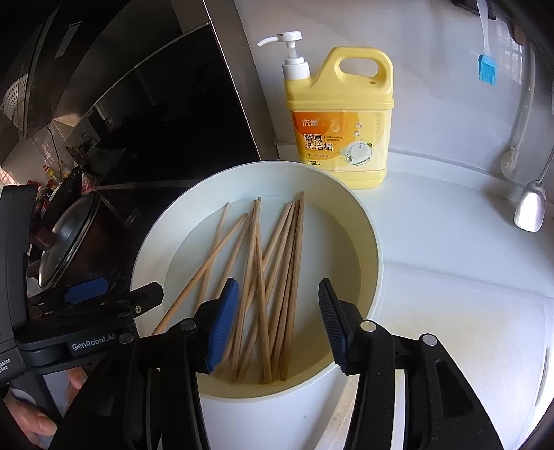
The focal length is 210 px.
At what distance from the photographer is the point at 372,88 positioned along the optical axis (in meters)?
0.186

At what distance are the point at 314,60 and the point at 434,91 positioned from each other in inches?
7.44

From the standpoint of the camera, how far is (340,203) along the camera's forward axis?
0.808ft

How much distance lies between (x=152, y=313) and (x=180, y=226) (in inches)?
5.43

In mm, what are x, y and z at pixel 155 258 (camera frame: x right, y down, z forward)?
(-174, 31, 267)

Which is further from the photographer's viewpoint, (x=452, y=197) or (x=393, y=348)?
(x=452, y=197)

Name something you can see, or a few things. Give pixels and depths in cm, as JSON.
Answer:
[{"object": "white tabletop", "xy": [450, 249], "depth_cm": 22.8}, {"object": "white bowl", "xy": [372, 238], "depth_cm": 18.8}]

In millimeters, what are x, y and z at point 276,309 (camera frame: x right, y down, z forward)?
(-3, 79, 219)

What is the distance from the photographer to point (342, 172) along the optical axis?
0.975ft

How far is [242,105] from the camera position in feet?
0.864

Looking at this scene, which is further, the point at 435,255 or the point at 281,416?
the point at 435,255

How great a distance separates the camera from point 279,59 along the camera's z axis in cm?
24.9

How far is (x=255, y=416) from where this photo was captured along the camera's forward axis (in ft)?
0.568

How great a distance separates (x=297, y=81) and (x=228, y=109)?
0.375 feet

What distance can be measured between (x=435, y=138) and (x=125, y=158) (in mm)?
721

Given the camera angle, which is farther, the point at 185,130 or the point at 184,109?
the point at 185,130

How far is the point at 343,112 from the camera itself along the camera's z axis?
218mm

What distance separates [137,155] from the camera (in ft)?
1.396
